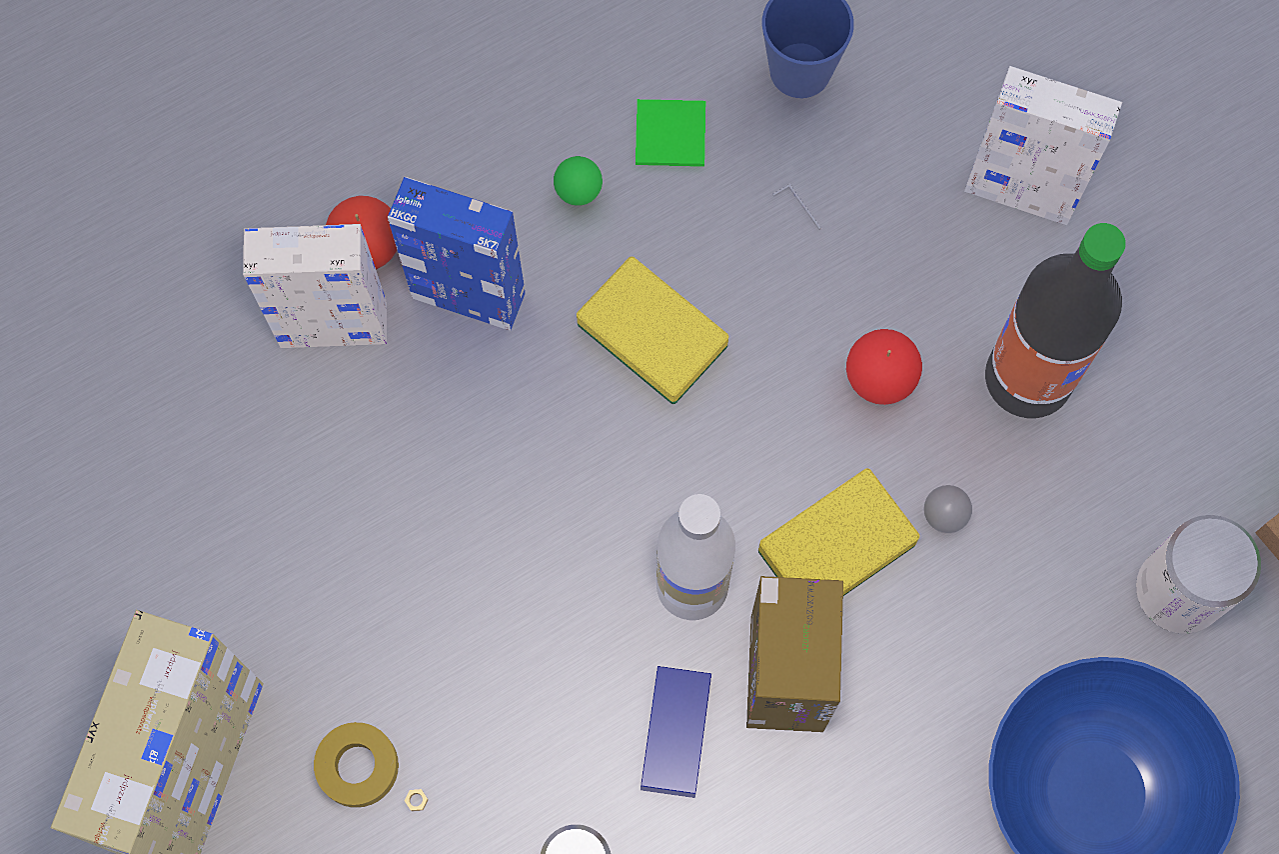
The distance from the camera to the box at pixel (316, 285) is 1.63 m.
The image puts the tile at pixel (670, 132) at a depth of 1.82 m.
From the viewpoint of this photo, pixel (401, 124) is 1.83 m away.
